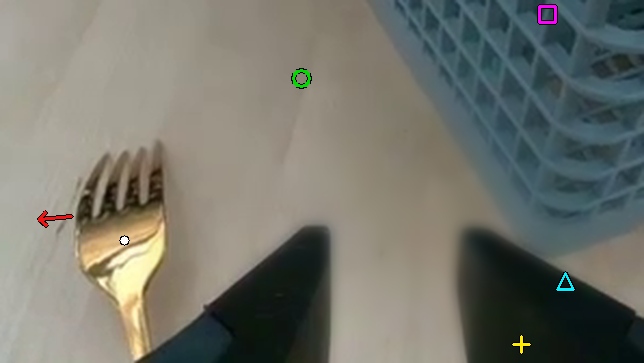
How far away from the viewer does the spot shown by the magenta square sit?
5.9 inches
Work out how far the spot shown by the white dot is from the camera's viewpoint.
7.9 inches
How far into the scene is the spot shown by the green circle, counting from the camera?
10.1 inches
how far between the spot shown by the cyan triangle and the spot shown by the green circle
7.2 inches
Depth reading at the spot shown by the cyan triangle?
3.3 inches
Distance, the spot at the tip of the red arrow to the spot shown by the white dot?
1.8 inches
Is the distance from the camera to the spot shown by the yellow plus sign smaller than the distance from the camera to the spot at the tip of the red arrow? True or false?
true
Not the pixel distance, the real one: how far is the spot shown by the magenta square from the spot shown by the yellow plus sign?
3.6 inches
